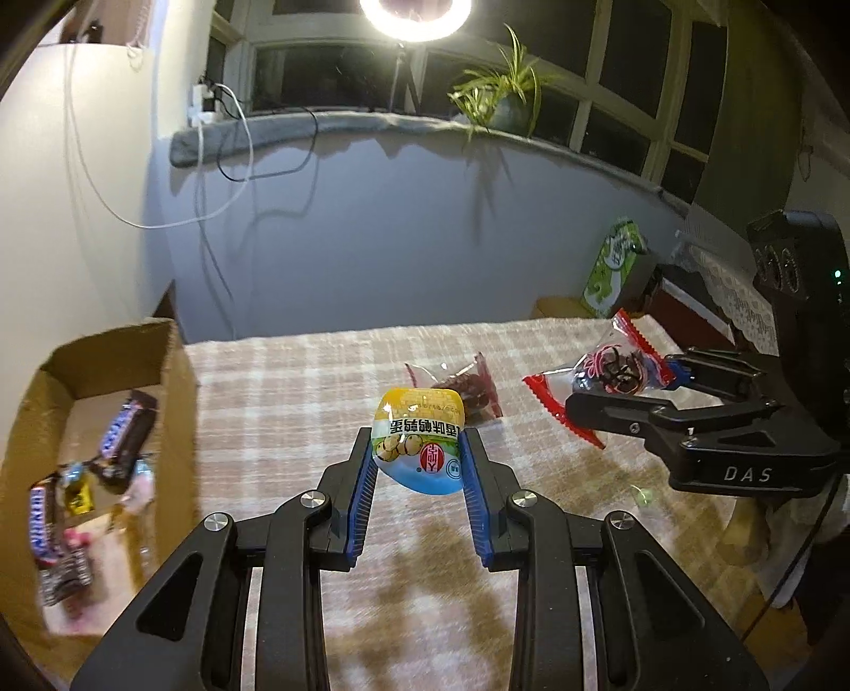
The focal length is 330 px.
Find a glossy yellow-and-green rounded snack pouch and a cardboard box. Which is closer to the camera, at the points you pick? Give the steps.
Glossy yellow-and-green rounded snack pouch: at (417, 449), depth ≈ 10.6 cm
Cardboard box: at (173, 367), depth ≈ 17.3 cm
Comparison: 10.6 < 17.3
Closer to the camera: glossy yellow-and-green rounded snack pouch
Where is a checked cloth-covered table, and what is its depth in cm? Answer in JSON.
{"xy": [319, 383], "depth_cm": 26.0}
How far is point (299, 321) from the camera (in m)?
0.754
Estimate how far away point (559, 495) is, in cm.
21.0
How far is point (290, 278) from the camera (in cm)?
67.5
